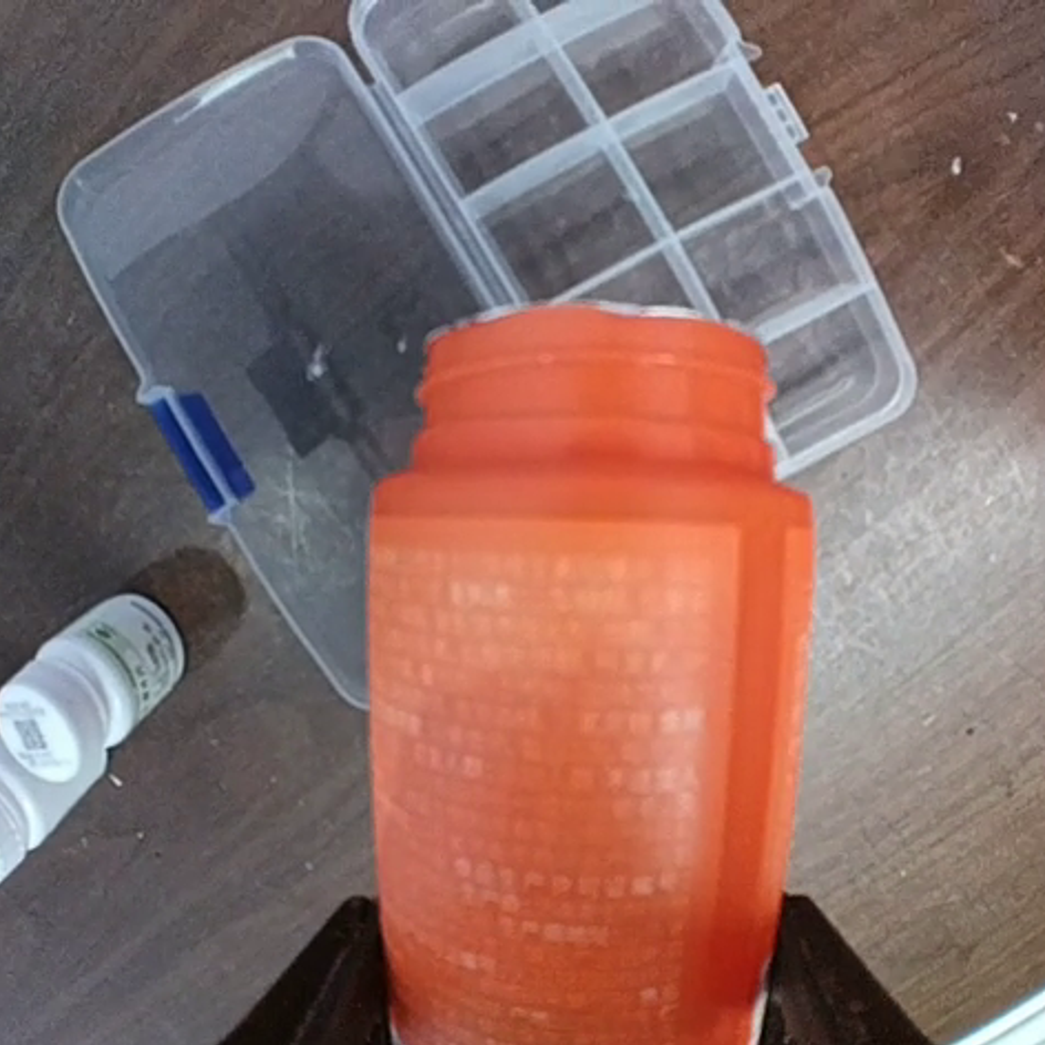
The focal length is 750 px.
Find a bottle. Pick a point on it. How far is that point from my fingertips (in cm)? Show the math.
Where the fingertips would meet: at (573, 939), depth ≈ 9.3 cm
Bottle: at (594, 552), depth ≈ 6.3 cm
Forward = object depth - fingertip depth = 6.3 - 9.3 = -3.0 cm
Right of the fingertips ≈ 0.1 cm
Down from the fingertips ≈ -5.3 cm
Total distance = √(forward² + right² + down²) = √((-3.0)² + 0.1² + (-5.3)²) = 6.1 cm
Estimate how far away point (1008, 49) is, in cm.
12.5
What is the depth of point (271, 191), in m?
0.144
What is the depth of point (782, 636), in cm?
7.0
